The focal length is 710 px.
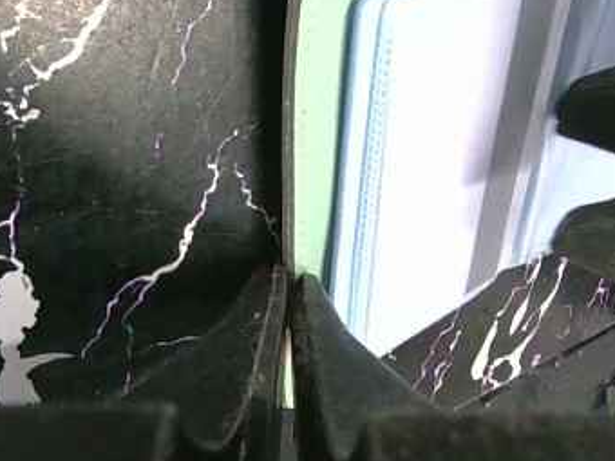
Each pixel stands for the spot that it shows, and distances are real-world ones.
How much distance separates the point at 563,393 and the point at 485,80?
231 millimetres

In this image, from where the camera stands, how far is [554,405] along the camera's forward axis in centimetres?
33.8

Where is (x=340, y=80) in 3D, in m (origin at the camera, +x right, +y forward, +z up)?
(0.006, 0.125, 0.027)

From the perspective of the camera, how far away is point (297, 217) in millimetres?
136

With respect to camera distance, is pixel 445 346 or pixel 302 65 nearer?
pixel 302 65

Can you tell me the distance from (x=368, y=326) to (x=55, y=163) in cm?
8.7

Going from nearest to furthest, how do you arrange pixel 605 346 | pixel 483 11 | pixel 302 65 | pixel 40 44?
1. pixel 40 44
2. pixel 302 65
3. pixel 483 11
4. pixel 605 346

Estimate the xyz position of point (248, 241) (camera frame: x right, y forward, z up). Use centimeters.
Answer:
(-1.2, 14.0, -0.2)

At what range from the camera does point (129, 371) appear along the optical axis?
137 mm

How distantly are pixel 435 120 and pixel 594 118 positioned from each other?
5.5 cm

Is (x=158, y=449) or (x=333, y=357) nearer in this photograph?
(x=158, y=449)

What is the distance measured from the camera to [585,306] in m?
0.290

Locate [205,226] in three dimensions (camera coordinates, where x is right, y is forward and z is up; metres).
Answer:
(-0.019, 0.131, 0.001)

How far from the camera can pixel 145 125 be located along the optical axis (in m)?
0.111

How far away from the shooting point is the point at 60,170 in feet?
0.346

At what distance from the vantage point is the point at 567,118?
17.8 cm

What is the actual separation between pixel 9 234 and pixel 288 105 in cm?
5.0

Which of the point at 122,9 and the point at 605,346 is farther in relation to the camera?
the point at 605,346

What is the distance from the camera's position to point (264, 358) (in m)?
0.101

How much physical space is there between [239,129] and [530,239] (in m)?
0.110

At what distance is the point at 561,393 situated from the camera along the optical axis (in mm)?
334

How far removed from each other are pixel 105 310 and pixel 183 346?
0.075ft

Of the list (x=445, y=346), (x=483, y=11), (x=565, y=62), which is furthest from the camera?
(x=445, y=346)
